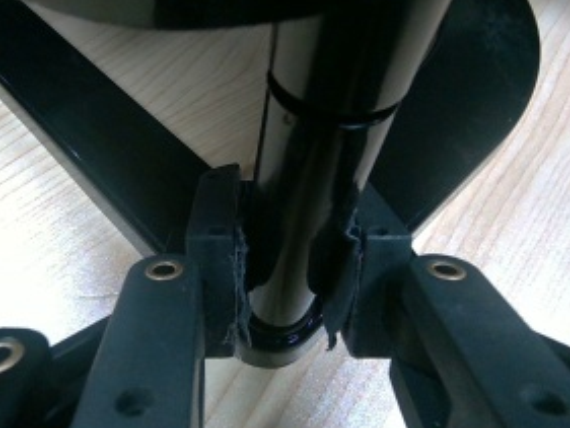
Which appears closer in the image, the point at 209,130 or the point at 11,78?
the point at 11,78

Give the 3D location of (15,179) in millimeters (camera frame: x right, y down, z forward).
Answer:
(-84, -11, 130)

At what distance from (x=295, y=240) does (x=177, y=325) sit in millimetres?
29

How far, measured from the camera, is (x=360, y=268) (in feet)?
0.265

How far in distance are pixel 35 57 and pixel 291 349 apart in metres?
0.114

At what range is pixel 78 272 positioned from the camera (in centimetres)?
11.6

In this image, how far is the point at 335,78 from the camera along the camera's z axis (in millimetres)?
57

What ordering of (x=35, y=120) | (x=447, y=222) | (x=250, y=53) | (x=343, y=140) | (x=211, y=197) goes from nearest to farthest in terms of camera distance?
(x=343, y=140) → (x=211, y=197) → (x=35, y=120) → (x=447, y=222) → (x=250, y=53)

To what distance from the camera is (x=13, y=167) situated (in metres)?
0.132

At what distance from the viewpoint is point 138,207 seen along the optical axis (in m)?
0.103

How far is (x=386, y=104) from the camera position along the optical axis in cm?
6.2

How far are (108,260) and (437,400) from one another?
0.294ft

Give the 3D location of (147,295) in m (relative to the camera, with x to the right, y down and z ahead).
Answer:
(-0.022, 0.013, 0.067)

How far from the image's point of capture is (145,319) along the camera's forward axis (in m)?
0.062

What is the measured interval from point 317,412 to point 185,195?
0.061m

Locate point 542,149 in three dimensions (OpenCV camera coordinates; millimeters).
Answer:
(92, -23, 165)

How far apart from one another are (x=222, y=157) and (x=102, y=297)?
0.059 meters

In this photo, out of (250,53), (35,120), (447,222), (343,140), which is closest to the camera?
(343,140)

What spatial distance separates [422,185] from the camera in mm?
124

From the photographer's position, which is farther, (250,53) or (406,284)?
(250,53)

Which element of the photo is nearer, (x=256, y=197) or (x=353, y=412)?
(x=256, y=197)

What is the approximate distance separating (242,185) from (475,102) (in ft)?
0.309

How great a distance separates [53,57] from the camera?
130mm
